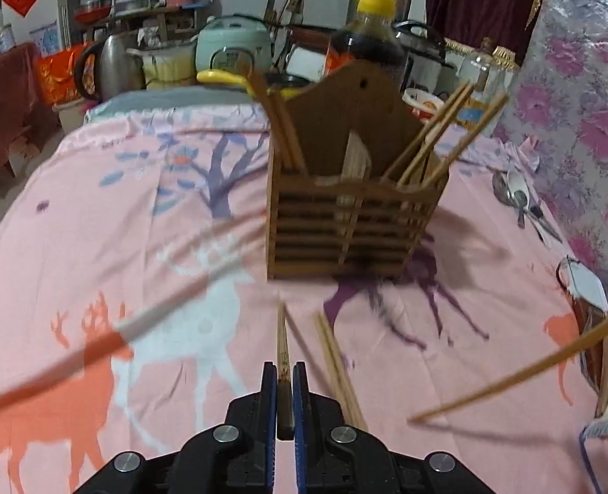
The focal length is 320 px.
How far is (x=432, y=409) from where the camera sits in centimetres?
23.0

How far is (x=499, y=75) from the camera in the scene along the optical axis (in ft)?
2.19

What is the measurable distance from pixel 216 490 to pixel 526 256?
0.50m

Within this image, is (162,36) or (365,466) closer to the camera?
(365,466)

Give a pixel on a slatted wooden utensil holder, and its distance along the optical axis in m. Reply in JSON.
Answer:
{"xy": [355, 219], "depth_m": 0.269}

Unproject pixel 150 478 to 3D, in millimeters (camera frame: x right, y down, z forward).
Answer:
(-38, 56, 56)

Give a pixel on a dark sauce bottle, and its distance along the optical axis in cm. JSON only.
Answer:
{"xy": [368, 41], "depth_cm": 23.6}

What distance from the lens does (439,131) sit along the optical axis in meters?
0.25

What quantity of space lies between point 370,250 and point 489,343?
0.536ft

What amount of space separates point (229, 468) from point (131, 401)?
7.51 inches

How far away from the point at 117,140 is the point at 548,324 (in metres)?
0.73

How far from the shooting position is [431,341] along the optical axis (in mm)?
278

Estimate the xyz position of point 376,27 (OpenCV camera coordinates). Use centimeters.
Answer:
(6.8, -20.2, 23.3)

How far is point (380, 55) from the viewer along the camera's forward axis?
0.24m

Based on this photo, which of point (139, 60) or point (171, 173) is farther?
point (139, 60)

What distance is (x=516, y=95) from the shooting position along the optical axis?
604 mm

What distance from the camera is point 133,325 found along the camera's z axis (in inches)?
9.51

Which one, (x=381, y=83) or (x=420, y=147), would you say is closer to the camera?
(x=381, y=83)

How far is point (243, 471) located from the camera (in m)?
0.06
